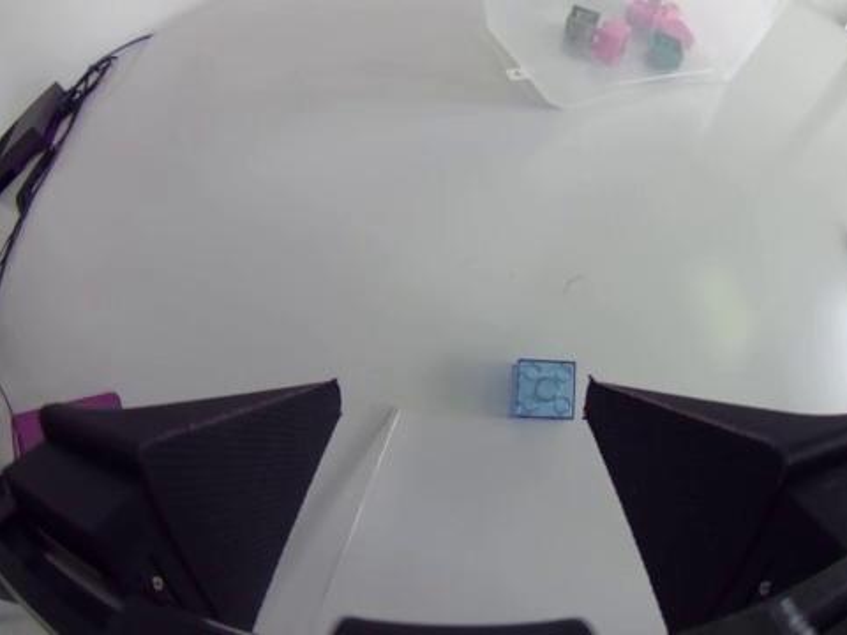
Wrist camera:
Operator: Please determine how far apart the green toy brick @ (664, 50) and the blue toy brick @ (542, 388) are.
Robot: About 275 mm.
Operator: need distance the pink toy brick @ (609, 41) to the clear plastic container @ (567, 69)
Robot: Looks like 38 mm.
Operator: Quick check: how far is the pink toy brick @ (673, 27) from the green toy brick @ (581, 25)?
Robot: Looks like 92 mm.
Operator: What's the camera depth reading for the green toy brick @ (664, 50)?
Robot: 248 mm or so.
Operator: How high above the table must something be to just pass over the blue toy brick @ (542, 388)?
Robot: Its top is 22 mm up.
